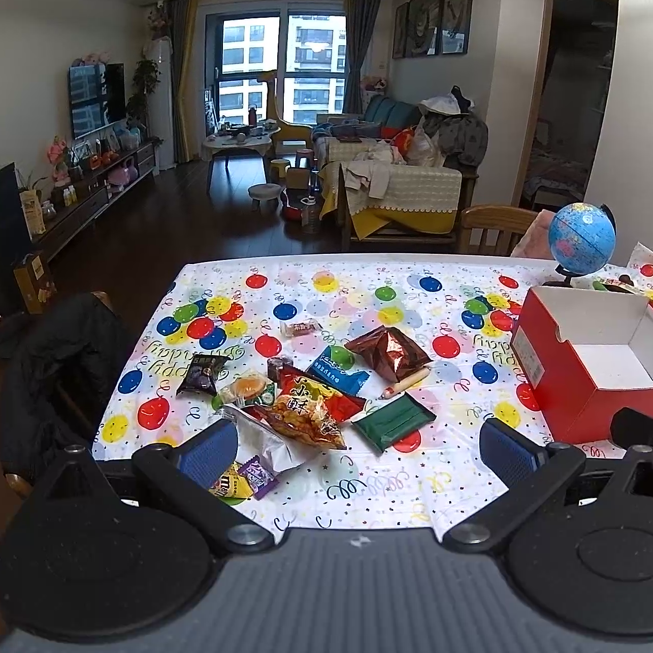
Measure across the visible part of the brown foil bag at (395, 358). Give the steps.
Physical size: about 8.0 cm
Edges: (367, 333), (413, 374)
Size in the image = sqrt((413 - 367)^2 + (374 - 333)^2) = 62 px
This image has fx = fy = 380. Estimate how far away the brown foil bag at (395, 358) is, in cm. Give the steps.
Depth = focal length * physical size / size in the image = 380 * 8.0 / 62 = 49.0 cm
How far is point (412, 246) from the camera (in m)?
2.345
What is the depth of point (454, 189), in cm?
206.6
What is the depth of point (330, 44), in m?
3.741
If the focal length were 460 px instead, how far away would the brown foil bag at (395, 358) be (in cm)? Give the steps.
Depth = focal length * physical size / size in the image = 460 * 8.0 / 62 = 59.4 cm
